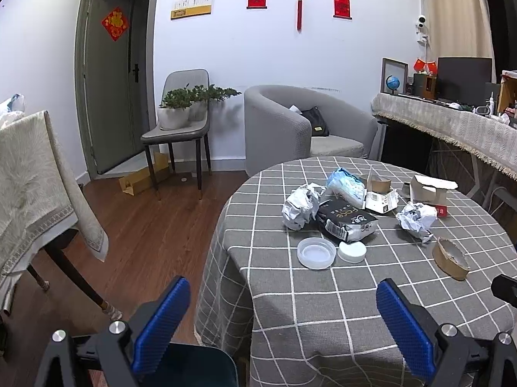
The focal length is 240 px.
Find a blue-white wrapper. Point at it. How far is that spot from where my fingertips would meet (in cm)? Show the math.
Where the fingertips would meet: at (281, 274), depth: about 13.1 cm
Blue-white wrapper: at (345, 185), depth: about 33.0 cm
Forward = object depth - fingertip depth = 33.0 - 13.1 = 19.9 cm
Right of the fingertips: about 9.2 cm
Down from the fingertips: about -7.4 cm
Total distance = sqrt(forward^2 + right^2 + down^2) = sqrt(19.9^2 + 9.2^2 + (-7.4)^2) = 23.1 cm
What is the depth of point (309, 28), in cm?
131.8
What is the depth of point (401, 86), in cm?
153.8
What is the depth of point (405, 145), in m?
1.555
